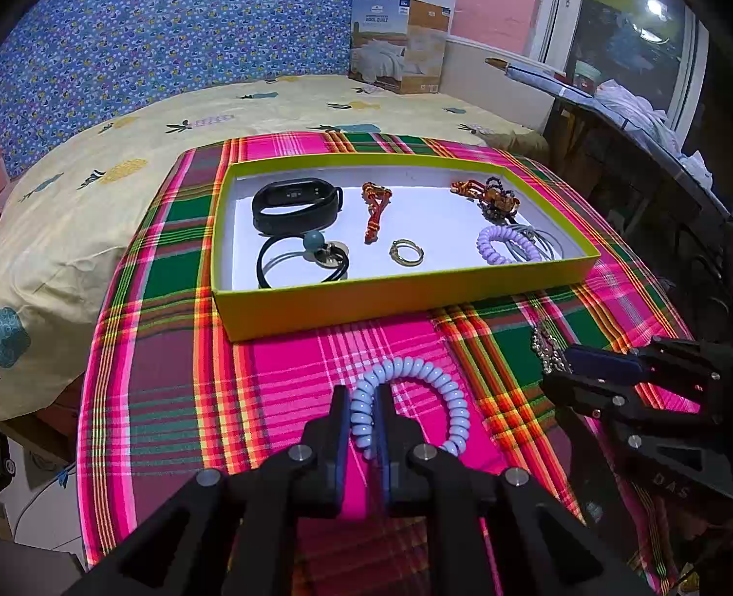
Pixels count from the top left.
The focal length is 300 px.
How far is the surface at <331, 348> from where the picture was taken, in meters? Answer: 0.143 m
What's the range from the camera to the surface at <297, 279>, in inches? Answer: 6.7 in
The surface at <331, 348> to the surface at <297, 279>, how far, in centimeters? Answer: 5.0 cm
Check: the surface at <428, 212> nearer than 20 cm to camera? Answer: no
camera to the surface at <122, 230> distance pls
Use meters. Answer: 0.303 m
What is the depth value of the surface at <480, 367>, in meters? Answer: 0.148 m
